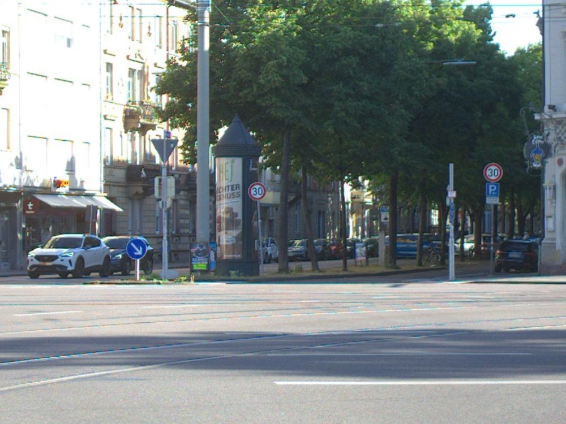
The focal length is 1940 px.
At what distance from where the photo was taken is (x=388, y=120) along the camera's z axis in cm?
6954

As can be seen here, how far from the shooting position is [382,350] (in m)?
21.0

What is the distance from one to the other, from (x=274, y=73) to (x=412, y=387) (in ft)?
167

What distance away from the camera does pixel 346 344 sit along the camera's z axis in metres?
21.9

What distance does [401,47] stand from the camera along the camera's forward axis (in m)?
69.5

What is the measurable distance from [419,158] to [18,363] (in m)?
61.0

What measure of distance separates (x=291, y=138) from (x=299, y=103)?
7.22 m

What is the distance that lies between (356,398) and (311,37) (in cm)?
5338

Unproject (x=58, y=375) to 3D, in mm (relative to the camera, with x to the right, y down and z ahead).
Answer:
(-2011, 1455, 17314)

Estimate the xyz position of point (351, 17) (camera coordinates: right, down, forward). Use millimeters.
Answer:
(2455, -6958, 70033)

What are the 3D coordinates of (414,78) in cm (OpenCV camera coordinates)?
(471, -477, 7013)

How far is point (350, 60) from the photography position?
69.8 meters

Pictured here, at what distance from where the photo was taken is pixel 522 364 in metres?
19.3

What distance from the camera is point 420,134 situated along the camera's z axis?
75298mm

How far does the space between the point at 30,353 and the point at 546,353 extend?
17.9ft

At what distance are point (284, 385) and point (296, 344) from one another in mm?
5170

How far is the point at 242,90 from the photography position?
226ft

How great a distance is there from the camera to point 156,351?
20.6 metres
